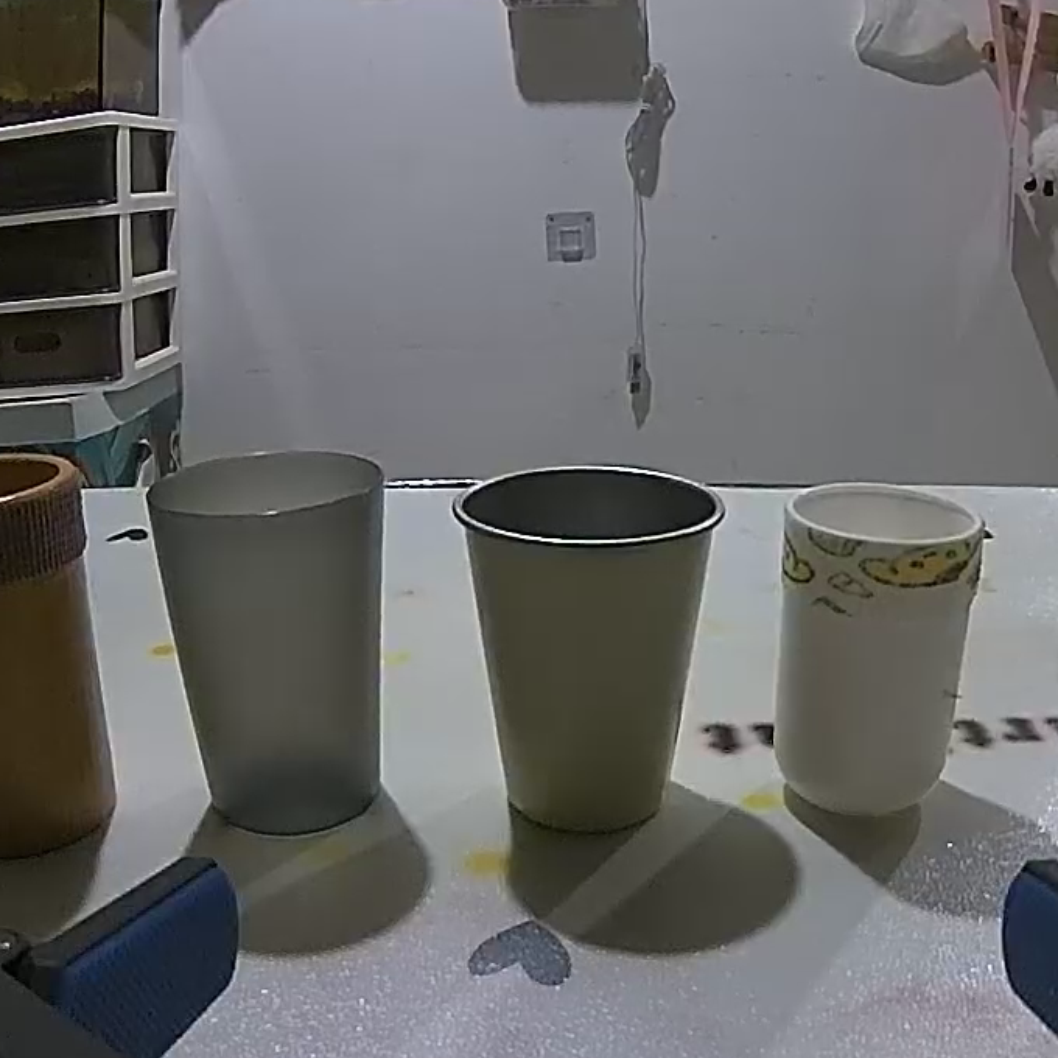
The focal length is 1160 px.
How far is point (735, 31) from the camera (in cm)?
119.9
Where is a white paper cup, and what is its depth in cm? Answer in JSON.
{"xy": [876, 568], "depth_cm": 34.2}
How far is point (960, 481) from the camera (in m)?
1.389
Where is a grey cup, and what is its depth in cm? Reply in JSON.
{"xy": [592, 562], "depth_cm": 32.8}
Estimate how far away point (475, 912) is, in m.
0.333
